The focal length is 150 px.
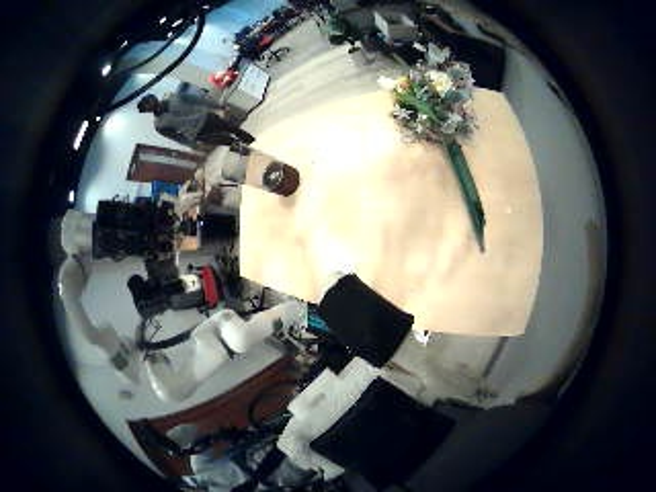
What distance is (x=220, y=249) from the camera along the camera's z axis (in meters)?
2.35

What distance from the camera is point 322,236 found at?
1.657 feet

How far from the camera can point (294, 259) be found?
57.4cm

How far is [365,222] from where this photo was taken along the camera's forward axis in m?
0.43

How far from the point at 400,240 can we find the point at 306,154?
449mm

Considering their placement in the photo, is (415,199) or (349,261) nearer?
(415,199)

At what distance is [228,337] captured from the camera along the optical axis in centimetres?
37.1

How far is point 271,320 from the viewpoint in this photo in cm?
49.3

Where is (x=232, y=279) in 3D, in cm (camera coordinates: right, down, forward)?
(-144.5, 59.4, 221.4)

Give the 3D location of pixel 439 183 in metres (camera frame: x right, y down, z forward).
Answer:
(0.295, -0.150, 0.319)

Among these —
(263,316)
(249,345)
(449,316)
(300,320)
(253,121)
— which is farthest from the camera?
(253,121)

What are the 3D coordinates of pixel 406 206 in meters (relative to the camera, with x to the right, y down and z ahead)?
(0.218, -0.095, 0.367)

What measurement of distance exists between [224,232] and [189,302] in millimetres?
1159

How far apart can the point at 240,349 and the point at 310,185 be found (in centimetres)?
58.2

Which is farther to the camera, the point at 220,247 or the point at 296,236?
the point at 220,247

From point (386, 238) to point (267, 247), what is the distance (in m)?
0.49

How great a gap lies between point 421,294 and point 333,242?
0.29 m

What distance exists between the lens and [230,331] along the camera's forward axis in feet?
1.25

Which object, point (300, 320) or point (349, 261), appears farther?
point (300, 320)

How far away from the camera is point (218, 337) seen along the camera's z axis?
0.38m

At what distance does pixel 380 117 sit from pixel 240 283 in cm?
245.6

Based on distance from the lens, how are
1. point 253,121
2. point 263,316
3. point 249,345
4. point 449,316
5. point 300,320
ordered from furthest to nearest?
point 253,121 → point 300,320 → point 263,316 → point 249,345 → point 449,316

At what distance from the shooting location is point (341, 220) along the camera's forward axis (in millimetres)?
469
